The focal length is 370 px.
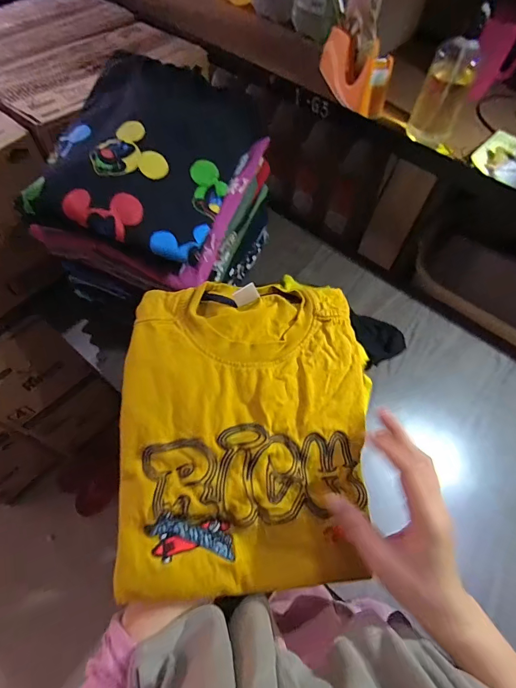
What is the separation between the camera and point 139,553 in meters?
0.299

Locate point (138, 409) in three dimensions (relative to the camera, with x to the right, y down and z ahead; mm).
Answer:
(-107, 58, 326)

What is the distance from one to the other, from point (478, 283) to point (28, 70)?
103.5 cm

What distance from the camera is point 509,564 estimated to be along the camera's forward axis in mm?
579

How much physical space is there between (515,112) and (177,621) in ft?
3.203

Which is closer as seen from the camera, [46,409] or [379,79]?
[379,79]

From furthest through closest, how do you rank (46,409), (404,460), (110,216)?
(46,409) > (110,216) > (404,460)

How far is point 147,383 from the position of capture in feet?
1.092

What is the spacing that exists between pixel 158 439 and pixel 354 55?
731mm

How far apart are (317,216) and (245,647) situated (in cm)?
107.2

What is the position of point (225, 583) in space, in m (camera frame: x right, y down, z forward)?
(-0.028, 0.205, 0.313)

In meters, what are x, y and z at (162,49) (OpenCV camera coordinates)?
(-0.194, -0.601, 0.749)

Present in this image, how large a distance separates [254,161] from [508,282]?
626 millimetres

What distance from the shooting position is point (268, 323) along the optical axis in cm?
37.6

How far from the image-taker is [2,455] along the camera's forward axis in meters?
1.129

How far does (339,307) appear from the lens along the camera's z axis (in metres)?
0.394

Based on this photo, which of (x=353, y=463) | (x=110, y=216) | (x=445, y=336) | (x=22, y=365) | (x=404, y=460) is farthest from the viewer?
(x=22, y=365)

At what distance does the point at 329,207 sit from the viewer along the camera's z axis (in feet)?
3.577

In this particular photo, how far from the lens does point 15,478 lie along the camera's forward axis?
1192mm

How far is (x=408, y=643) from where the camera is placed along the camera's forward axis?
0.277 m

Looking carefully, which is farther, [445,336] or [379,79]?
[445,336]

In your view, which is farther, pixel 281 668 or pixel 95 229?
pixel 95 229

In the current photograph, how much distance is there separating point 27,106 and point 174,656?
78.2 cm
